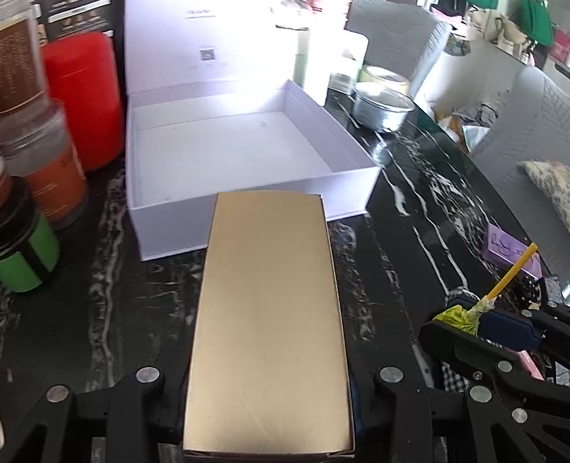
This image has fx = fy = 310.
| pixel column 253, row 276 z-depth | 0.099 m. |
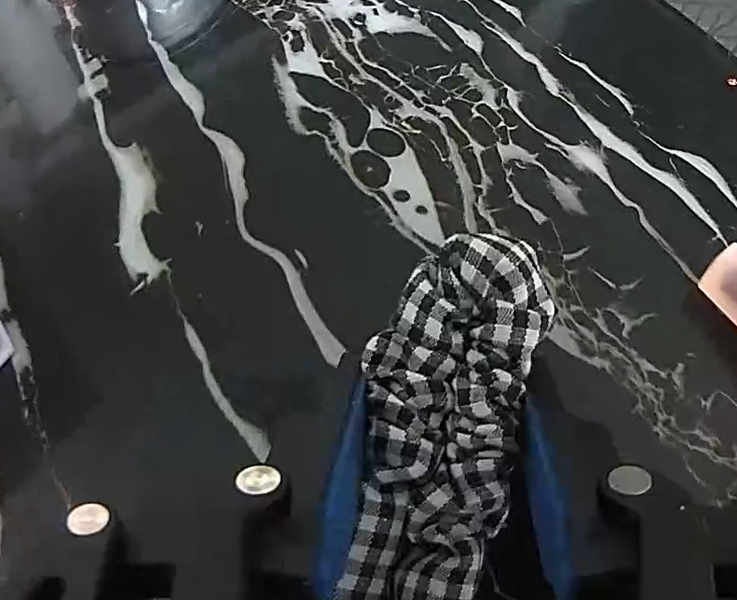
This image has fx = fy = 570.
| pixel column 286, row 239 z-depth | 0.152 m. |
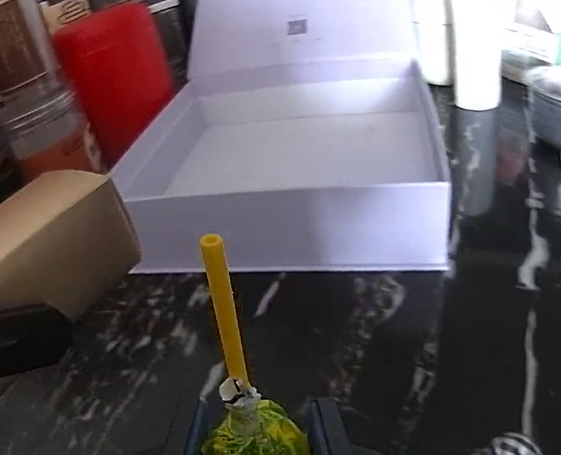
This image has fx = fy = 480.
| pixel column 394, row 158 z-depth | 0.372 m. |
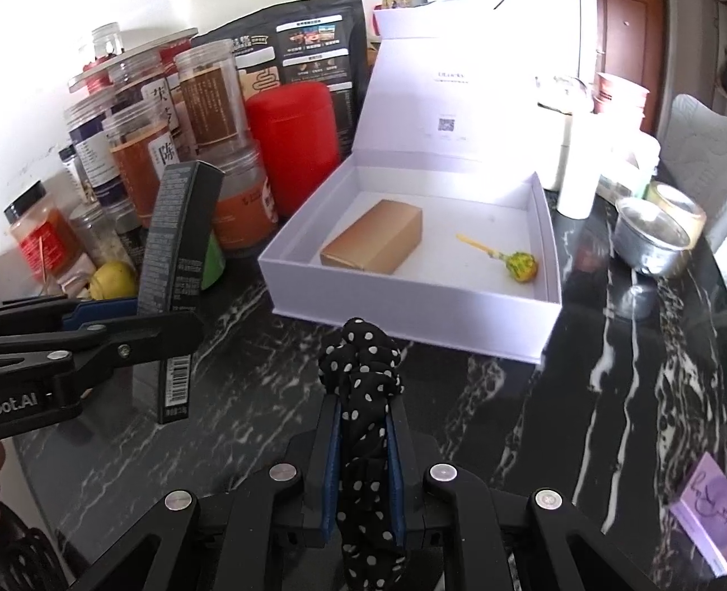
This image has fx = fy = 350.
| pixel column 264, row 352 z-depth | 0.263 m. |
